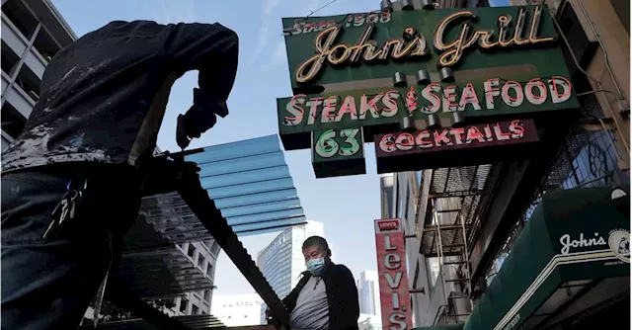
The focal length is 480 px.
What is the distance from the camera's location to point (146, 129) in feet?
6.11

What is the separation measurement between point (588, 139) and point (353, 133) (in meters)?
3.72

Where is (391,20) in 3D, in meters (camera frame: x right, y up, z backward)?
(1.57, 3.00, -10.01)

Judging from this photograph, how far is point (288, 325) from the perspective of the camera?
3.17m

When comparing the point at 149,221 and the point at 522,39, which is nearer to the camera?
the point at 149,221

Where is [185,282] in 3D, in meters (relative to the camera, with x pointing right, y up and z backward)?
(-1.23, -1.10, -4.55)

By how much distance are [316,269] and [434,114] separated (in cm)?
608

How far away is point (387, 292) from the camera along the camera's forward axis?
51.8ft

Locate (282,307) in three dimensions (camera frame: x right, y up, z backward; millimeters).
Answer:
(-246, -1061, -3584)

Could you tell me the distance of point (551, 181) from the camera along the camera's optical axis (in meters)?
8.74

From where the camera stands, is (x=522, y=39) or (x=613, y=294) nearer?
(x=613, y=294)

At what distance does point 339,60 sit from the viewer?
9445 mm

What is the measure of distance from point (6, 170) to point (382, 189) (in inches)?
1770

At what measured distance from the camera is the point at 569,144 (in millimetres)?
8219

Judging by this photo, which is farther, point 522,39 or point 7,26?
point 7,26

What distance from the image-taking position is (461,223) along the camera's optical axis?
539 inches

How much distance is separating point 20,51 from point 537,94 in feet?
100

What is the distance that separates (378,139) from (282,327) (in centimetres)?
491

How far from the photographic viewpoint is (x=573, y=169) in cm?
798

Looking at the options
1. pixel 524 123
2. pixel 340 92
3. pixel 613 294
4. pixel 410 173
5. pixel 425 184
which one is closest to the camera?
pixel 613 294

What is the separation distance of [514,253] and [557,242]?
4.91ft

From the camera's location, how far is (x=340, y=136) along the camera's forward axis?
825 centimetres

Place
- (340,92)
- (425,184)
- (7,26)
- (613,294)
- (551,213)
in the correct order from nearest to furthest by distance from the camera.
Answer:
(551,213) < (613,294) < (340,92) < (425,184) < (7,26)
